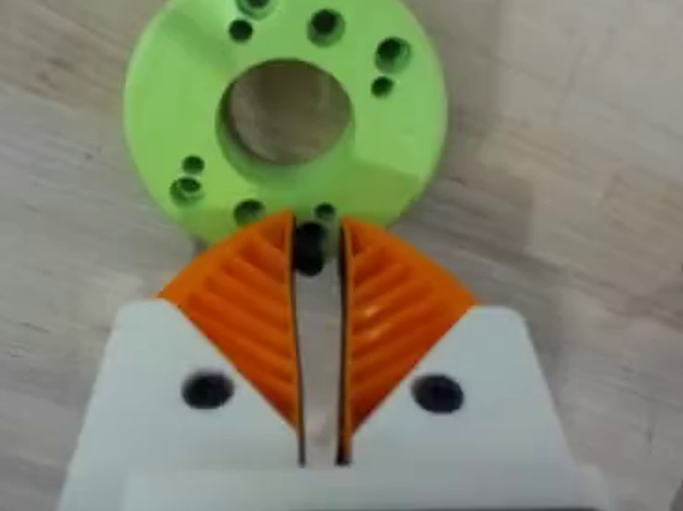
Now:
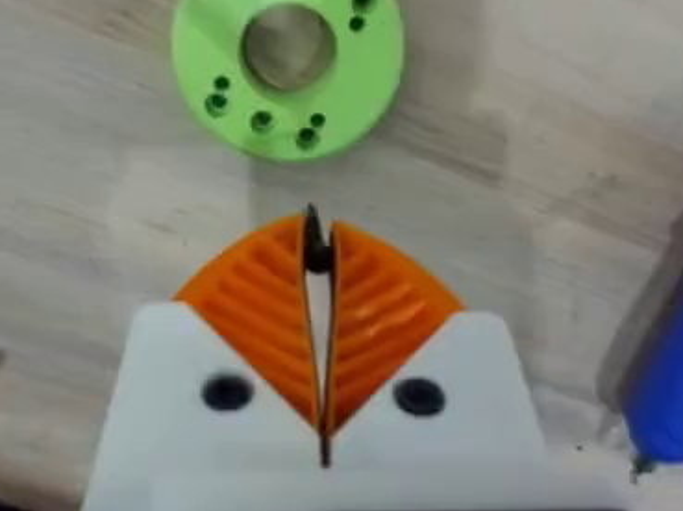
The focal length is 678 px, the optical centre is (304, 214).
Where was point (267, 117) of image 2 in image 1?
[256, 206]
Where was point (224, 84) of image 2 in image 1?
[197, 165]
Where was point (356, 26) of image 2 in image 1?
[380, 90]
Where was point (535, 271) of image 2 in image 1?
[602, 383]
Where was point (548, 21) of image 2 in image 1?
[642, 75]
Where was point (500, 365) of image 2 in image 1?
on the gripper
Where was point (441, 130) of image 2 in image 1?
[489, 214]
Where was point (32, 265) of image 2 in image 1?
out of view
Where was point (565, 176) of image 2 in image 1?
[649, 271]
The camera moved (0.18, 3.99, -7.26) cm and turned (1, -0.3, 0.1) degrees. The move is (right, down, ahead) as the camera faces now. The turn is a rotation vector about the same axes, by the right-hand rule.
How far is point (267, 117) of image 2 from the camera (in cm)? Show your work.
Same point in image 1: (256, 206)
Lens distortion: small
Without the rotation = (256, 206) rotated by (-1, 0.3, -0.1) degrees = (260, 218)
Shift in y = 218 - 117 = 101 px
Pixels from centre = 218 - 214 = 4 px
Depth = (focal length * move down - pixels from centre * move ahead) / shift = (678 * 3.99 - 4 * (-7.26)) / 101 = (2705.22 - (-29.04)) / 101 = 2734.26 / 101 = 27.1 cm
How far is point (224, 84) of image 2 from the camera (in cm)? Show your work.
Same point in image 1: (197, 165)
Lens distortion: small
Without the rotation = (197, 165) rotated by (-1, 0.3, -0.1) degrees = (201, 177)
Shift in y = 177 - 84 = 93 px
Pixels from centre = 177 - 214 = -37 px
Depth = (focal length * move down - pixels from centre * move ahead) / shift = (678 * 3.99 - (-37) * (-7.26)) / 93 = (2705.22 - 268.62) / 93 = 2436.6 / 93 = 26.2 cm
